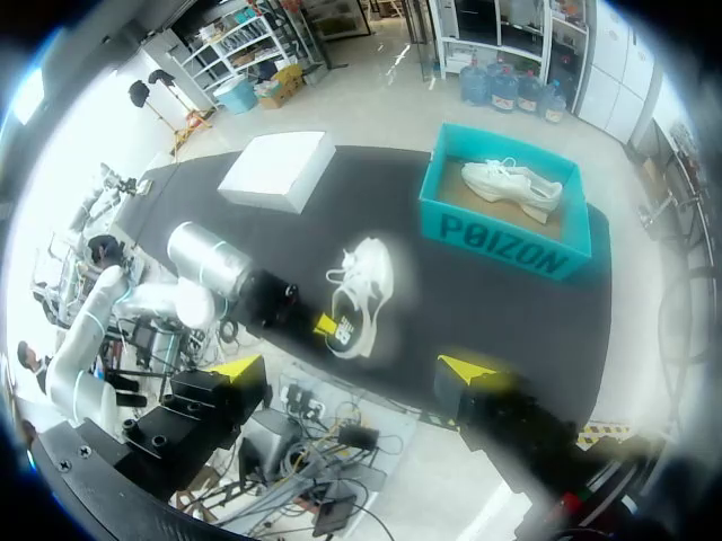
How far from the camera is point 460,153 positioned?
58.6 cm

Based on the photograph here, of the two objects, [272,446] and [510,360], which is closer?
[510,360]

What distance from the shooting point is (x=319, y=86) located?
247.6 centimetres

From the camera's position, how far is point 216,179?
982 millimetres

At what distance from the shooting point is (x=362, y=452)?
3.169ft

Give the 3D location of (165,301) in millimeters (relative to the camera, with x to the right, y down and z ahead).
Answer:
(-433, 64, 421)

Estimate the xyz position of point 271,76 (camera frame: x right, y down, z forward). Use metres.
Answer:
(-1.193, -2.879, 2.420)

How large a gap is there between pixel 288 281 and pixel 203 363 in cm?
153.6

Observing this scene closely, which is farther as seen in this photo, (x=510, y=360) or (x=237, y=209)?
(x=237, y=209)

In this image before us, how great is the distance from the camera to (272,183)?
67.9 cm

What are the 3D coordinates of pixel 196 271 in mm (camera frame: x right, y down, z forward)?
(-298, -5, 384)

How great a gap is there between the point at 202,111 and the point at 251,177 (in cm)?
484.1

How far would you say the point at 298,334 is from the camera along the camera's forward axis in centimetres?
59.9

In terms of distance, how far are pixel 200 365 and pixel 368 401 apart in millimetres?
1415

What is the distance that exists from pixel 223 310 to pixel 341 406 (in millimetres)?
906

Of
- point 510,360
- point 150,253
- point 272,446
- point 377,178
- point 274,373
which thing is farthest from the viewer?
point 274,373

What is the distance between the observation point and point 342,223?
0.669m

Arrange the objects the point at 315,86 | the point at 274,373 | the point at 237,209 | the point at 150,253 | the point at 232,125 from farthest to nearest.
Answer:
the point at 232,125 > the point at 315,86 > the point at 274,373 > the point at 150,253 > the point at 237,209

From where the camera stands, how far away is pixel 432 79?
1.937 meters

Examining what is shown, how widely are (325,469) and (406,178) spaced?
1397 millimetres

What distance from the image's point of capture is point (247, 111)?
2869 millimetres

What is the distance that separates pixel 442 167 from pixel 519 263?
1.138ft

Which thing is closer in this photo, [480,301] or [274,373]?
[480,301]
